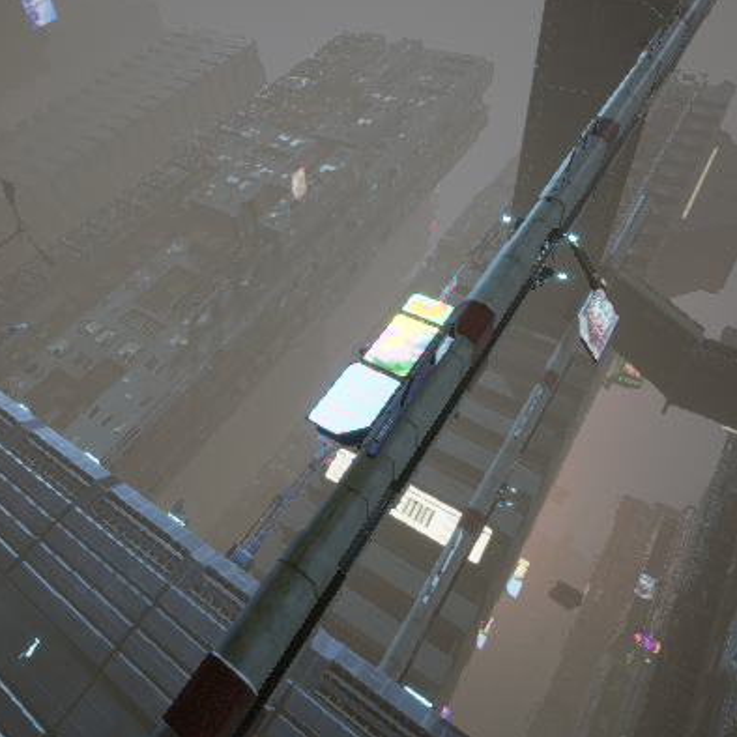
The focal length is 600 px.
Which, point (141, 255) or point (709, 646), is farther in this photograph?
point (141, 255)

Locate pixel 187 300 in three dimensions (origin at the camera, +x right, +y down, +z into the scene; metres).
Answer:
(-17.68, -6.72, 55.88)

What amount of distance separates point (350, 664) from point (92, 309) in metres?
43.0

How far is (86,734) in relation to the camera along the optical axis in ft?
66.1

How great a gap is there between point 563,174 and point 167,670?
20579 mm

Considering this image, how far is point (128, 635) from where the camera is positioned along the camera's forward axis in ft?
72.3

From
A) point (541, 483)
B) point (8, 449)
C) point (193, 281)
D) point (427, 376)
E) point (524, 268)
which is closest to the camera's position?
point (427, 376)

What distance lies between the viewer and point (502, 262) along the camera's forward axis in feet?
48.9

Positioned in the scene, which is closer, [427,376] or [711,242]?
[427,376]

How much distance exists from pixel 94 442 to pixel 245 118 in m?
44.7

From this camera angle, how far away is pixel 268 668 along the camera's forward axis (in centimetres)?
1000

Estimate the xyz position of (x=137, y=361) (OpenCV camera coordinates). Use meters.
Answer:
(-19.78, -0.63, 48.81)

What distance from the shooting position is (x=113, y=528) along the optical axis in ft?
81.7

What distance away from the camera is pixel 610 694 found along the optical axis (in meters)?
51.7

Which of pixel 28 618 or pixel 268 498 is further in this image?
pixel 268 498

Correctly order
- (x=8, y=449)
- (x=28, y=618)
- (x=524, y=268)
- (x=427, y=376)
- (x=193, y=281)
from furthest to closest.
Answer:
1. (x=193, y=281)
2. (x=8, y=449)
3. (x=28, y=618)
4. (x=524, y=268)
5. (x=427, y=376)

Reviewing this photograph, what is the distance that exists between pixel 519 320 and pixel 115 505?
30.3 metres

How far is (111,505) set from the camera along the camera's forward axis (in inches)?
1011

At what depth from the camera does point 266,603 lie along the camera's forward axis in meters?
9.99

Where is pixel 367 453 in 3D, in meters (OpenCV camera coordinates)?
(-0.09, 1.55, 11.50)

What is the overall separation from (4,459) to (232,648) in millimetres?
22687

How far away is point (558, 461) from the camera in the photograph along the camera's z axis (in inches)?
1850

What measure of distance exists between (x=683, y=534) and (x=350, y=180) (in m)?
44.7
